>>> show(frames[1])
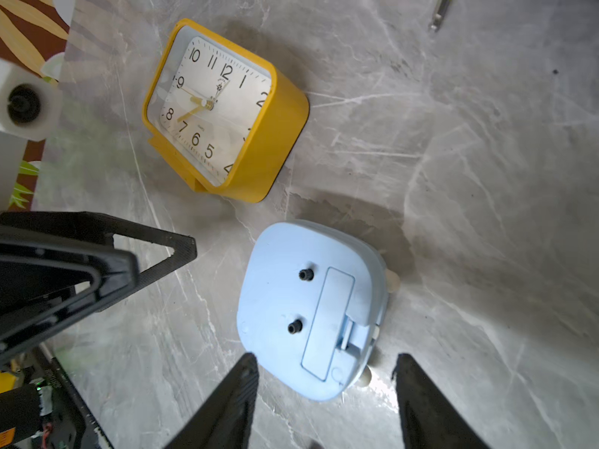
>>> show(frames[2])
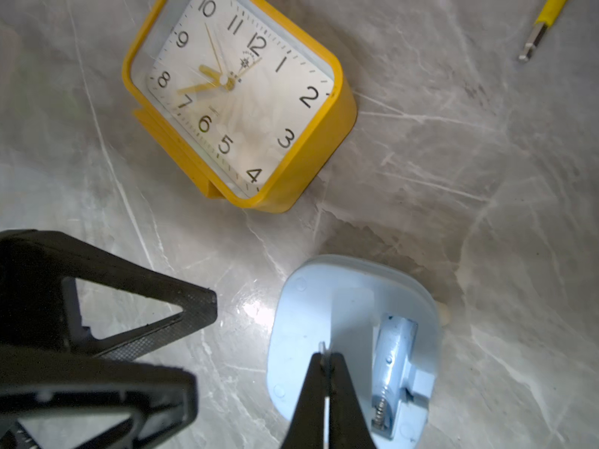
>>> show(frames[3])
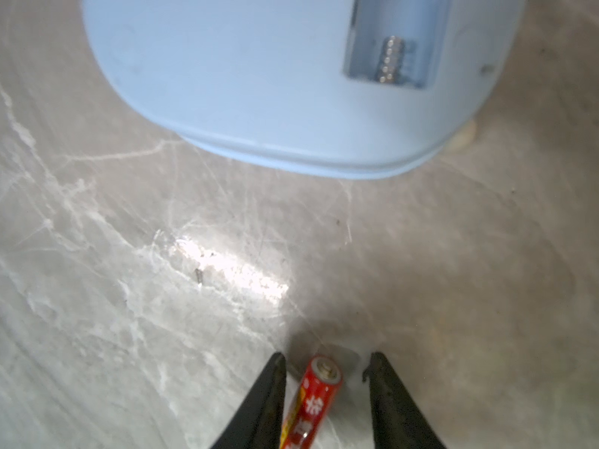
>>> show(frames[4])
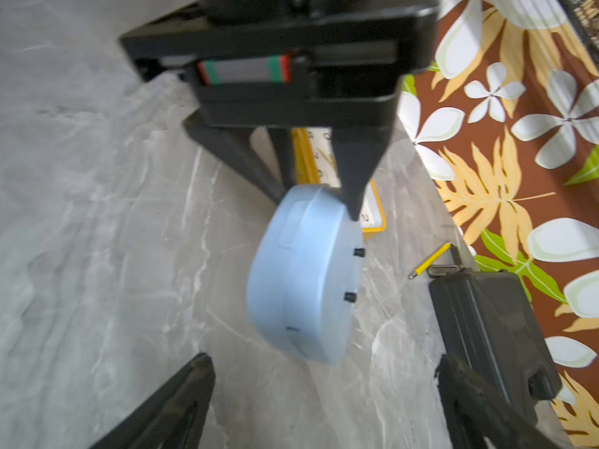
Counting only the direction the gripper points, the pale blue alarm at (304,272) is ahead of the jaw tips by 3.0cm.
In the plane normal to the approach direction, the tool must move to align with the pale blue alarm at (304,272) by 1.0cm left and 1.9cm up.
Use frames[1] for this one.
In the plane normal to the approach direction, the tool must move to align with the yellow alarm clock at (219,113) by 8.9cm left and 7.1cm up.
